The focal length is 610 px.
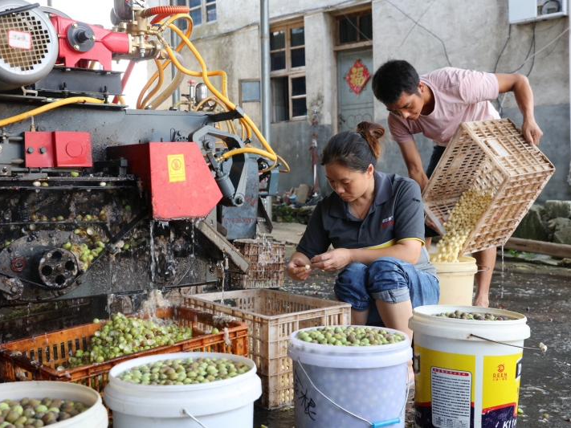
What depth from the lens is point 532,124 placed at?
3834 mm

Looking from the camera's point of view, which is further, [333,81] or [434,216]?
[333,81]

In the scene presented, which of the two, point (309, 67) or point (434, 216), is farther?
point (309, 67)

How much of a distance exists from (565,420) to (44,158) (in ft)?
8.39

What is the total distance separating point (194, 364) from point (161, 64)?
108 inches

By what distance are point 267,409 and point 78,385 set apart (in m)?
1.09

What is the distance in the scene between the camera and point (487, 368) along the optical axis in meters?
2.00

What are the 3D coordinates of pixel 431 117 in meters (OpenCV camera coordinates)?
(0.92, -0.61, 3.81)

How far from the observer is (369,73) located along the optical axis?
404 inches

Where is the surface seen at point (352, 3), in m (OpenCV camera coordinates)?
(1.11, -3.46, 9.96)

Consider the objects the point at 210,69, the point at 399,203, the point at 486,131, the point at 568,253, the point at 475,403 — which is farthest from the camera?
the point at 210,69

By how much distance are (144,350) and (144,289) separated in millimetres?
1104

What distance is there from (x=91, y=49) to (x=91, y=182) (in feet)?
2.72

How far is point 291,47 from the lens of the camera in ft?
36.8

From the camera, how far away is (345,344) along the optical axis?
6.63 feet

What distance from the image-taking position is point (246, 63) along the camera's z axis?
1185 cm

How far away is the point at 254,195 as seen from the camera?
16.6ft

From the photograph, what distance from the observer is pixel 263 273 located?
5.08 metres

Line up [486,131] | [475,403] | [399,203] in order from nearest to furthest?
[475,403]
[399,203]
[486,131]

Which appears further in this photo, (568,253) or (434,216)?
(568,253)

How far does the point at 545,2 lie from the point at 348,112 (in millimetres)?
3775

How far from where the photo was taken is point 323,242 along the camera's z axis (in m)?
3.05

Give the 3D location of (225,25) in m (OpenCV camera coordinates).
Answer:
(-1.21, -3.78, 12.18)
